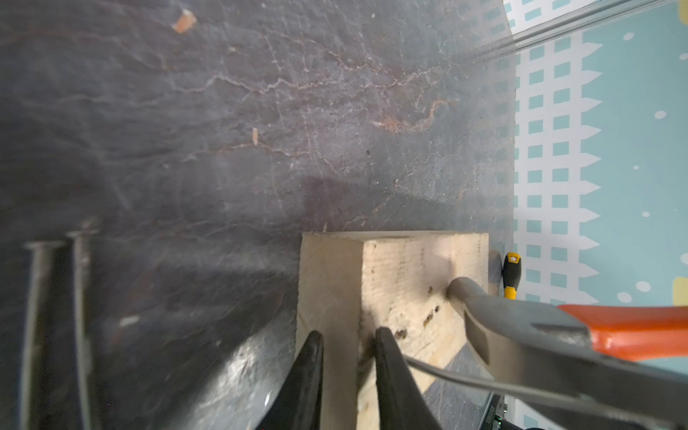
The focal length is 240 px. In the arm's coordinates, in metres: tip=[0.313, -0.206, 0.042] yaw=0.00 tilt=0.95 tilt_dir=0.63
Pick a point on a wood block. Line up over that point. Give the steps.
Wood block: at (409, 267)
Spot straight below the gripper: (347, 344)
Offset right in the image ≈ 0.034 m
Offset up in the image ≈ 0.024 m
Image right, in the arm's axes = (cos(yaw), sin(yaw)) = (cos(0.00), sin(0.00)) = (1.000, 0.000)
Image up, in the arm's axes = (-sin(yaw), cos(yaw)) = (0.000, 1.000)
Move = offset right × image right + offset up × image up = 0.034 × (1.000, 0.000) + 0.024 × (0.000, 1.000) = (0.034, 0.024) m
Target = tip + move = (0.313, -0.206) + (0.034, 0.024) = (0.347, -0.182) m
Length of the move = √(0.034² + 0.024²) = 0.042 m
Lined up to begin with (within 0.02 m)? 0.042 ≥ 0.02, so no
